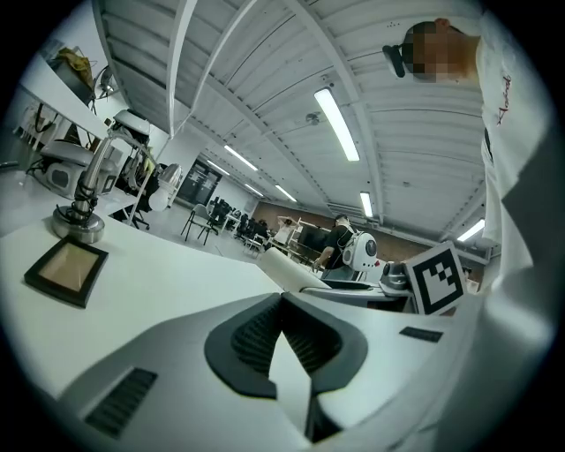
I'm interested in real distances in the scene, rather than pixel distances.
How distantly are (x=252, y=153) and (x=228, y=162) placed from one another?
115.5 cm

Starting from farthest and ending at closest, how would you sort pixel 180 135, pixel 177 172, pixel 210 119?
pixel 180 135
pixel 210 119
pixel 177 172

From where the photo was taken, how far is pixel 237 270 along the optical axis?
1.750ft

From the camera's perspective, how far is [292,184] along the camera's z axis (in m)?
4.81

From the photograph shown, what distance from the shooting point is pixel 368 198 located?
103.20 inches

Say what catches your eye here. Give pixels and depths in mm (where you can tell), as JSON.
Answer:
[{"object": "roll", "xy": [296, 271], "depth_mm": 174}, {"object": "metal desk lamp", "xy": [82, 207]}]

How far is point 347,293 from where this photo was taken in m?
0.12

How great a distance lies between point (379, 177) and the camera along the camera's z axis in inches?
81.65

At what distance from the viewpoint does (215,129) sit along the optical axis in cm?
319.2

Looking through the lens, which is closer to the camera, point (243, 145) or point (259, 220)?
point (243, 145)

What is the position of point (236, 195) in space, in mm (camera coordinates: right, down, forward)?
(-1703, -1074, 4848)

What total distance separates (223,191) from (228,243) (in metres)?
1.95

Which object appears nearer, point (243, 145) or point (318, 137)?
point (318, 137)

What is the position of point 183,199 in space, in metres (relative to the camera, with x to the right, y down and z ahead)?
(-3.351, -0.820, 3.940)

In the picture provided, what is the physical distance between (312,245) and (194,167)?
485.1 centimetres

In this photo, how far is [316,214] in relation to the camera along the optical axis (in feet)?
15.18

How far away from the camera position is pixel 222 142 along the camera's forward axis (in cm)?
359.5

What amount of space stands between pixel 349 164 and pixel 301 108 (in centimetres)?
147.8
